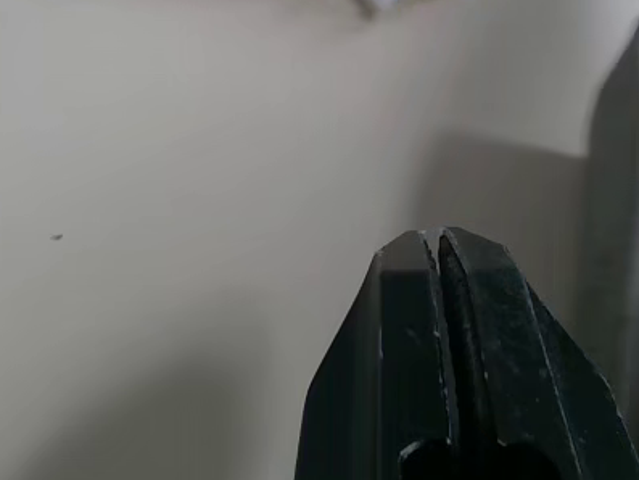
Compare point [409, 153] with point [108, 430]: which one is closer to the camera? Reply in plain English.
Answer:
Depth-wise, of point [409, 153] and point [108, 430], the nearer is point [108, 430].
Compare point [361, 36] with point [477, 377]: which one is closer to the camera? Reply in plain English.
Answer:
Depth-wise, of point [361, 36] and point [477, 377], the nearer is point [477, 377].
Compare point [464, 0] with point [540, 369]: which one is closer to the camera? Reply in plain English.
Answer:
Depth-wise, of point [464, 0] and point [540, 369], the nearer is point [540, 369].
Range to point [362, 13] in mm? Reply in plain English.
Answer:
The range from the camera to point [362, 13] is 193 millimeters.
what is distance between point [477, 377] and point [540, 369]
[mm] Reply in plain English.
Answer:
The distance separating point [477, 377] and point [540, 369] is roughly 7 millimeters.
